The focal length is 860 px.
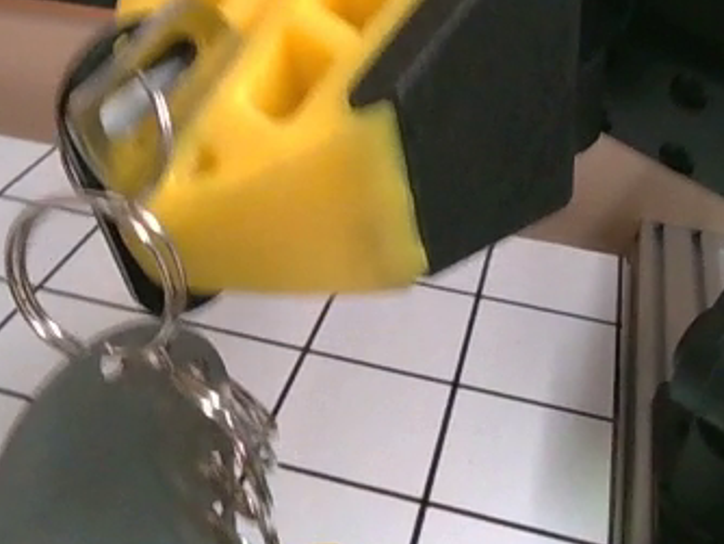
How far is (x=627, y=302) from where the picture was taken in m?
0.636

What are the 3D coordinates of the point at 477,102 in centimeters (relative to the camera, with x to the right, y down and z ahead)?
(1.4, -2.1, 10.5)

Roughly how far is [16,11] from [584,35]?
0.783 meters

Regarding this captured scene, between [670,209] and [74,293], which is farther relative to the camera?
[670,209]

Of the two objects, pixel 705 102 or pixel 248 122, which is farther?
pixel 705 102

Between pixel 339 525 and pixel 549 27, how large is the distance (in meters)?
0.385

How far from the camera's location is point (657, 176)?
28.15 inches

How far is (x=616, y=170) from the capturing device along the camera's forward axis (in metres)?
0.721

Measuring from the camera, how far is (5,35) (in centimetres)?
80.6

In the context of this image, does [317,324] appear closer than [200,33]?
No

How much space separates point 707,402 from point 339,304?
0.279 m

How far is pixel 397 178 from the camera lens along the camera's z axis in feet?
0.337

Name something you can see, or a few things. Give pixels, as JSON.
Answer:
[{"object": "short chain", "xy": [235, 473]}, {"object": "keyring", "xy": [48, 506]}]

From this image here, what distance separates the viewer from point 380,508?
18.29 inches

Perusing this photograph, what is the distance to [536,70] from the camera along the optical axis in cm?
11.0

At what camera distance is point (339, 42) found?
101 millimetres

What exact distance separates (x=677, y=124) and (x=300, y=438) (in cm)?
39.3

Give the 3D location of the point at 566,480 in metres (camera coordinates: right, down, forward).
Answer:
(0.116, 0.119, 0.491)
